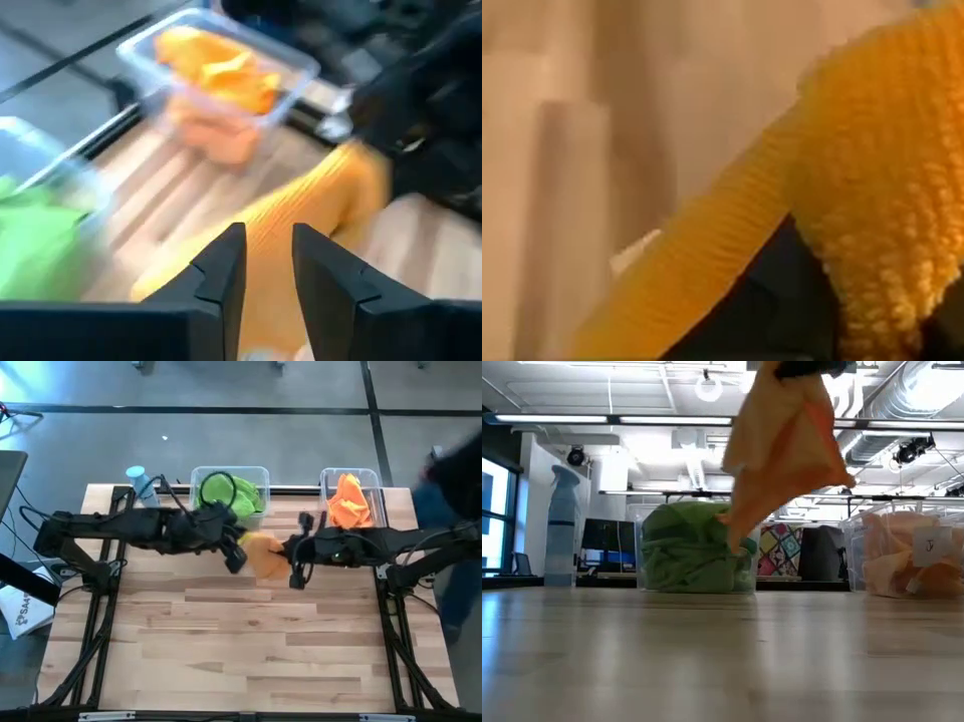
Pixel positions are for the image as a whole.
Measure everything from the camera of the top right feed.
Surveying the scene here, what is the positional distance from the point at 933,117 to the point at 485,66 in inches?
17.30

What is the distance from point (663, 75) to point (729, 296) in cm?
43.7

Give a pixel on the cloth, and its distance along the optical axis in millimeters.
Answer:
[951,145], 75 millimeters

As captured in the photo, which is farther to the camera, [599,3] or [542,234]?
[599,3]

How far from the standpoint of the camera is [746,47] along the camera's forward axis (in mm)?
531

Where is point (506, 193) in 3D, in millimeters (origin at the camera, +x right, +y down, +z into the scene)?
(-125, 7, 420)

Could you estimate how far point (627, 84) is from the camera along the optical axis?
48.6cm

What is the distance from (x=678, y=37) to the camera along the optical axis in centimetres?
52.2

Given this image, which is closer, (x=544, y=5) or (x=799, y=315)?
(x=799, y=315)

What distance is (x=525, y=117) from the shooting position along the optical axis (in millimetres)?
454

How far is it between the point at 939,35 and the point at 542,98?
0.415 meters

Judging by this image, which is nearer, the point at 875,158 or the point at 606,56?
the point at 875,158

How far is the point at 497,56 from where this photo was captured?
478 millimetres

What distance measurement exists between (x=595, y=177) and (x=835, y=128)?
369 mm

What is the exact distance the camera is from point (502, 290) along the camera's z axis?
0.388 m

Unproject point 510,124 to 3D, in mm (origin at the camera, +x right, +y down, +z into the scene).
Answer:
(-133, -37, 448)

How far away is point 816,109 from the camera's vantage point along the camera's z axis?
8.3 cm

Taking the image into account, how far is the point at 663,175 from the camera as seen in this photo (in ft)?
1.474
